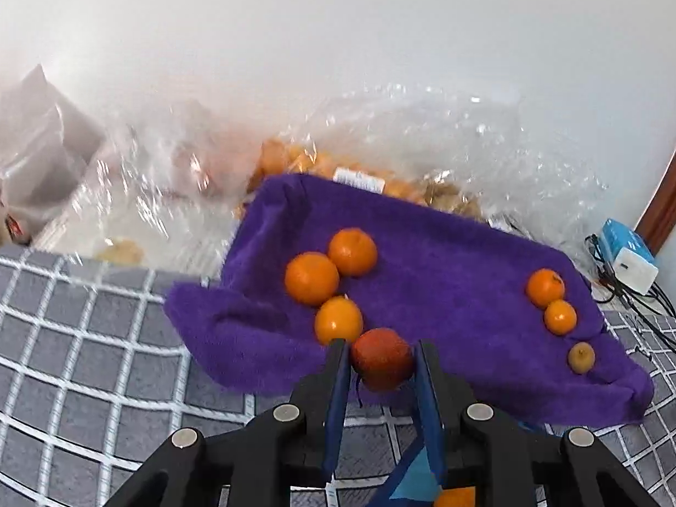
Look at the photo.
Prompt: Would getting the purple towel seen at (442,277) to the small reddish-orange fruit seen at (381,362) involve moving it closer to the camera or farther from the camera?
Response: closer

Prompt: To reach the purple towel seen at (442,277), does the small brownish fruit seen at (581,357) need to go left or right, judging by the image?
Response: left

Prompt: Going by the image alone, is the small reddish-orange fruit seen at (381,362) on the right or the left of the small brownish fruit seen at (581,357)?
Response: left

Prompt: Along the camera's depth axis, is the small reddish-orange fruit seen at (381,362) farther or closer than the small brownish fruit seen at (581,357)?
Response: closer

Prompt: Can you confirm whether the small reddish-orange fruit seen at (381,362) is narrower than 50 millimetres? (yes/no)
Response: yes

